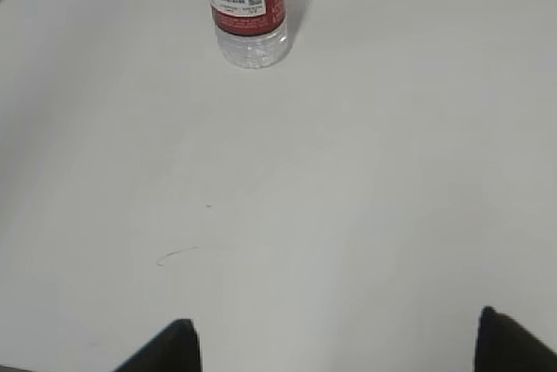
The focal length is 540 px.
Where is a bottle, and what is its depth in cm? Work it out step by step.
Location: (248, 17)
Opposite edges: (216, 31), (286, 23)
Size in the image = sqrt((286 - 216)^2 + (31 - 23)^2) = 70 px
Physical size ≈ 6.0 cm
Depth = focal length * physical size / size in the image = 540 * 6.0 / 70 = 46.3 cm
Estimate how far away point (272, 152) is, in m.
0.43
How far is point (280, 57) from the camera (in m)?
0.49
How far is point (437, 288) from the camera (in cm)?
37.0
